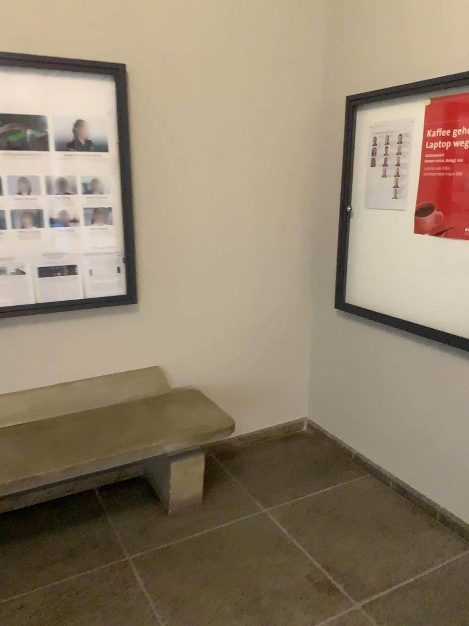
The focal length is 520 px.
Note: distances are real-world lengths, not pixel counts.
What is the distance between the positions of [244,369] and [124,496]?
3.21 ft

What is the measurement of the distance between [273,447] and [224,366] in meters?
0.58

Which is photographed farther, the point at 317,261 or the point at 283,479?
the point at 317,261

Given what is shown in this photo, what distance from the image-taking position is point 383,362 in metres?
2.75

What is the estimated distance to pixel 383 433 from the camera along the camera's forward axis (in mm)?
2803

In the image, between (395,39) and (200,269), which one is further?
(200,269)

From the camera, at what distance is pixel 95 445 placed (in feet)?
7.48

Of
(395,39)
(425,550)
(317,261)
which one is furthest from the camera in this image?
(317,261)

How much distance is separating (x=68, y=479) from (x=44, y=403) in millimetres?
453

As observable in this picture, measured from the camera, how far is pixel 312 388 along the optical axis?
3.37 m

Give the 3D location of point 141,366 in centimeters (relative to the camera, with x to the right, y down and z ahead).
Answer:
(-50, 33, 282)

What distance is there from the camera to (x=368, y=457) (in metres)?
2.93

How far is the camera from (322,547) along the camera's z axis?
229 cm

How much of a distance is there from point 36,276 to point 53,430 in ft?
2.37

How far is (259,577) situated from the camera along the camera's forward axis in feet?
6.98

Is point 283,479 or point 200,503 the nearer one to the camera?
point 200,503

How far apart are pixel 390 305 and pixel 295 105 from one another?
1.23m

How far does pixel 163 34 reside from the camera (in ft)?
8.18

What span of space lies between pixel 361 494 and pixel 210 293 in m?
1.32

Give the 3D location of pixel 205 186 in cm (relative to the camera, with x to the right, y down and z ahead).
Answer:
(-15, -64, 277)

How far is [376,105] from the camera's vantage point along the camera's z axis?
260 cm

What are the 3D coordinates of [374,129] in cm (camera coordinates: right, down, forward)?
(71, -89, 264)

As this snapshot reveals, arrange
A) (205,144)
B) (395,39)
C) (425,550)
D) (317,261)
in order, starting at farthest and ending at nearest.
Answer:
1. (317,261)
2. (205,144)
3. (395,39)
4. (425,550)
